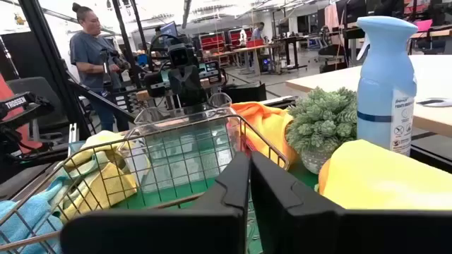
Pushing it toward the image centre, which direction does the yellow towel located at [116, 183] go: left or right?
right

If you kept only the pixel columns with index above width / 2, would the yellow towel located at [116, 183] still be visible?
no

